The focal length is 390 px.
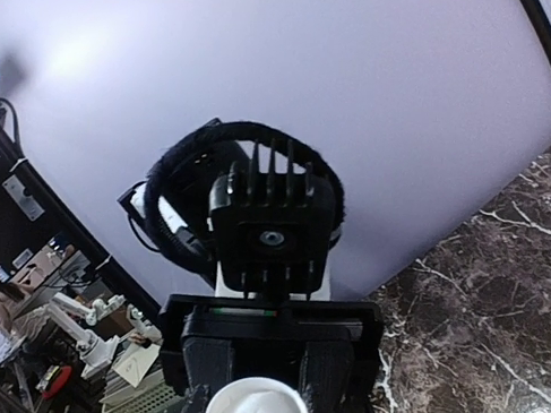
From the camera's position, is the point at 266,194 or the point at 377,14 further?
the point at 377,14

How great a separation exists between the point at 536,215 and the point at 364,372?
22.62 inches

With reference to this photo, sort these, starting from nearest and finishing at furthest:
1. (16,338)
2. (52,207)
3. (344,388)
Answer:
(344,388) → (52,207) → (16,338)

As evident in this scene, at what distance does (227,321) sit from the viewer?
0.158 metres

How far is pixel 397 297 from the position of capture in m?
0.666

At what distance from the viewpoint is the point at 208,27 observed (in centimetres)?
59.2

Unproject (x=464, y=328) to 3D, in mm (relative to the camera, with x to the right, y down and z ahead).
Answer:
(281, 180, 511)

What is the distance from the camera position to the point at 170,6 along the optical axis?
1.882ft

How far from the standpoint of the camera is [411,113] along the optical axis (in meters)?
0.668

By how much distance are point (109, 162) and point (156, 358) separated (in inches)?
16.69

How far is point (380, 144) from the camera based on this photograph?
0.679 meters

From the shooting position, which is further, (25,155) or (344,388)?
(25,155)

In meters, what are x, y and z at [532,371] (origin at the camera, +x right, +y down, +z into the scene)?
(0.321, 0.203, 0.380)

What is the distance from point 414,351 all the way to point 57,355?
3.202 m

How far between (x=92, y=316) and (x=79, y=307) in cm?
5.1

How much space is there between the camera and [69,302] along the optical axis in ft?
3.655

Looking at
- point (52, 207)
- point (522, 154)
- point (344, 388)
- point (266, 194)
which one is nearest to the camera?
point (266, 194)

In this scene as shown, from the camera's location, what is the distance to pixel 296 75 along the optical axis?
24.81 inches

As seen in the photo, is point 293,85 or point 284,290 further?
point 293,85

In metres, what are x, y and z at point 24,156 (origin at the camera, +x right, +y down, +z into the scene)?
(-0.470, -0.093, 0.618)

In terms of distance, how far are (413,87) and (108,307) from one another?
1064mm

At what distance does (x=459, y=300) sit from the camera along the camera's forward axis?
1.841ft

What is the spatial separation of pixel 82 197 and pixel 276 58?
1.408 feet
